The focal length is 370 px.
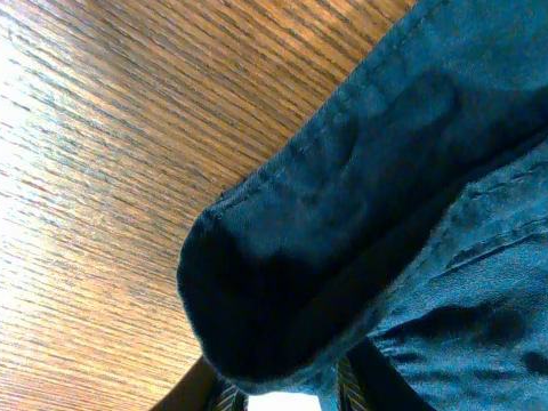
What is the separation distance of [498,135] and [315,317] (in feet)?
0.187

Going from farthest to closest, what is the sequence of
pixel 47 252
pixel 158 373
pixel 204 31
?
pixel 158 373, pixel 47 252, pixel 204 31

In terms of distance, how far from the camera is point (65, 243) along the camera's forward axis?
0.085 m

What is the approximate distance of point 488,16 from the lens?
6.6 centimetres

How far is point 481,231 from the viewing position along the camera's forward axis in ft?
0.279

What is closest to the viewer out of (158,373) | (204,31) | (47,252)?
(204,31)

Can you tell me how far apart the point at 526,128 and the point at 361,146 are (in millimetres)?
36

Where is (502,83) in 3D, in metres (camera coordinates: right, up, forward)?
(0.046, 0.024, 0.071)

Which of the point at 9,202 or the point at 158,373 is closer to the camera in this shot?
the point at 9,202

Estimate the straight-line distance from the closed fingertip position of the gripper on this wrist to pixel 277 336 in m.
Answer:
0.009

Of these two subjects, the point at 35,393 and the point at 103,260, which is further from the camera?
the point at 35,393

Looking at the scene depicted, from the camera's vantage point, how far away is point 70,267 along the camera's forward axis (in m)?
0.088

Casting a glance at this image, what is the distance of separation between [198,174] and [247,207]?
0.041 feet

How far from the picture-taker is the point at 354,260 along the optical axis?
0.086 meters

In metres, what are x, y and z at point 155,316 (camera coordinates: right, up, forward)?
(-0.030, -0.028, 0.096)

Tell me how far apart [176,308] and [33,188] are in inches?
1.64

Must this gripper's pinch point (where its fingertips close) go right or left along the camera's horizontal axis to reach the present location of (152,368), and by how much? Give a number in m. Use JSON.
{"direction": "left", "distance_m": 0.039}

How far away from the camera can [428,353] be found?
10.2cm

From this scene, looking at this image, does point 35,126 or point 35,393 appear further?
point 35,393

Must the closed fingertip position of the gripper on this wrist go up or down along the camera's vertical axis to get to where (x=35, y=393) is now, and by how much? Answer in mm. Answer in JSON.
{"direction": "down", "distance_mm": 19}

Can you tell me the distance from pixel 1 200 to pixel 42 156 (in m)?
0.014

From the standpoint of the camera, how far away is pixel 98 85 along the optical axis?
2.71 inches

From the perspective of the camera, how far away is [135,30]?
0.065 m

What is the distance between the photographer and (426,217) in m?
0.080

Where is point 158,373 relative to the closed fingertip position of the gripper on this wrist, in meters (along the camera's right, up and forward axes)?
(-0.037, -0.014, 0.011)

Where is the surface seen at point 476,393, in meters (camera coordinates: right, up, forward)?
(0.066, -0.061, 0.115)

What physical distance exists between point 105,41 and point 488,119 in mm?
75
